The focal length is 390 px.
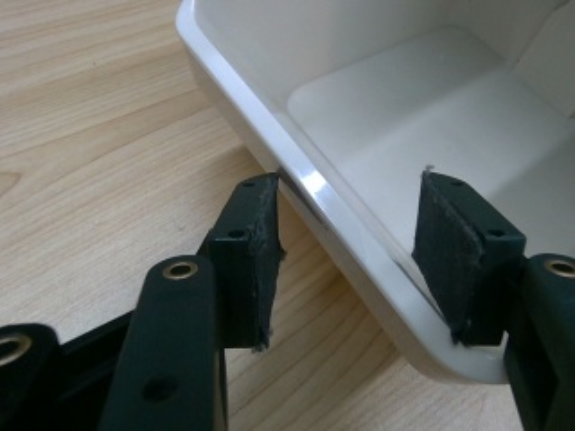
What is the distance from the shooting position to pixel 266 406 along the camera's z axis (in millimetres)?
115

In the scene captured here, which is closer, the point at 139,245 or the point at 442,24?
the point at 139,245

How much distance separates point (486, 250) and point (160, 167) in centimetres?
12.3

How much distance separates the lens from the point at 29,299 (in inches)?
4.98

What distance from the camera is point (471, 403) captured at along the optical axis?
11.8cm

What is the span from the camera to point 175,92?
0.18 metres

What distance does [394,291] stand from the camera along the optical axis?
0.08 meters

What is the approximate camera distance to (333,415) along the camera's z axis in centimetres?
11.5

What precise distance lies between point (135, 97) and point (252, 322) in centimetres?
13.0

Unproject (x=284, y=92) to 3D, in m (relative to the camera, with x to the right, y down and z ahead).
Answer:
(-0.001, -0.057, 0.182)

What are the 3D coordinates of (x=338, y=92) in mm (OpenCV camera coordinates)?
(25, -59, 185)

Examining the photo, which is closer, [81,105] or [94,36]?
[81,105]

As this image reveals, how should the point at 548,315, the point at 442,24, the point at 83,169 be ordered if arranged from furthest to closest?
the point at 442,24 → the point at 83,169 → the point at 548,315

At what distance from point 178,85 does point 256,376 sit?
0.13m

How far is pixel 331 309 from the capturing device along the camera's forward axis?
0.13 meters

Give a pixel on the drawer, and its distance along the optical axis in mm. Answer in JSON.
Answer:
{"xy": [482, 115], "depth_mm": 181}

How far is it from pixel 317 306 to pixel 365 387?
0.096ft

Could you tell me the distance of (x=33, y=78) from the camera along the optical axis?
17.4 centimetres
